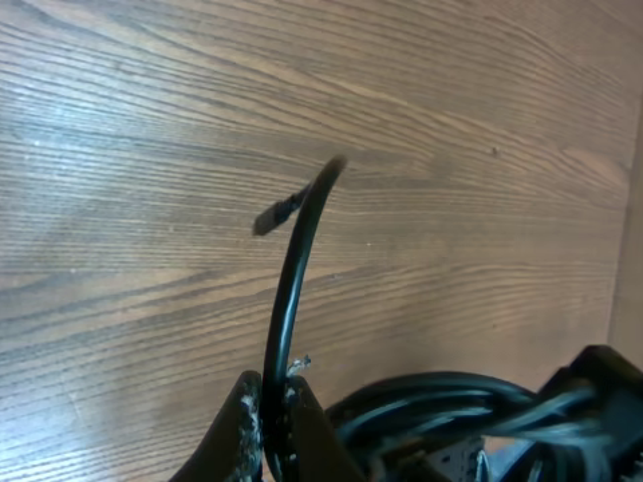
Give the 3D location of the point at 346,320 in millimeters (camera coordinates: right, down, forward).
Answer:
(22, 75, 415)

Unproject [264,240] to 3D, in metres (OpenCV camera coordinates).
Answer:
(-0.046, -0.001, 0.348)

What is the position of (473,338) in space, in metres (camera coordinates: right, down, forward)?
(0.185, 0.119, 0.554)

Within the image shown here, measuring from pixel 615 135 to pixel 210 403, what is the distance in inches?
29.54

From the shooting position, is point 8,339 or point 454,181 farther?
point 454,181

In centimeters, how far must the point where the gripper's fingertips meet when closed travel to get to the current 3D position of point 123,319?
22.8

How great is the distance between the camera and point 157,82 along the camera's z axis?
28.0 centimetres

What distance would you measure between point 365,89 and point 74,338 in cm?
30.9

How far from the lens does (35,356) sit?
0.253 metres

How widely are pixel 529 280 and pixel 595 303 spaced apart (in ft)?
0.759

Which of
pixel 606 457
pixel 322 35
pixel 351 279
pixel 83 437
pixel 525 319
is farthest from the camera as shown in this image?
pixel 525 319

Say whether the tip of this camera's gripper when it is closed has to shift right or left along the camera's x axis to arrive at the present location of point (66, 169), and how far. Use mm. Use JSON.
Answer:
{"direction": "left", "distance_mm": 146}

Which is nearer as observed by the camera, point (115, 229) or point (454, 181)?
point (115, 229)

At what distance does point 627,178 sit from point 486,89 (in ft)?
1.459

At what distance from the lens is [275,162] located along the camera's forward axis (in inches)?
13.59

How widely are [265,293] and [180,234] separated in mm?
89

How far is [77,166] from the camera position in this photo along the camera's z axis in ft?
0.837

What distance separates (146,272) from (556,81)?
0.581 metres

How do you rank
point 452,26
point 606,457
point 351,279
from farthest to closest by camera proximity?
point 452,26
point 351,279
point 606,457

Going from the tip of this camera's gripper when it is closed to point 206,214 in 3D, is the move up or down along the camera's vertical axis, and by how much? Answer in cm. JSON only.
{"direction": "up", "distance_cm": 5.3}

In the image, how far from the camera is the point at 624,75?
0.734m

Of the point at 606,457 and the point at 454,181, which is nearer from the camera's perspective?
the point at 606,457

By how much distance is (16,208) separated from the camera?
23.7 cm

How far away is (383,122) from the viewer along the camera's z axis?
1.361 ft

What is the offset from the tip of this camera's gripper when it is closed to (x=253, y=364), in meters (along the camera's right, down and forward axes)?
(-0.046, 0.069, 0.262)

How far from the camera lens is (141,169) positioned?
0.919ft

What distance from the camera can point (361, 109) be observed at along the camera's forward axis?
0.396 m
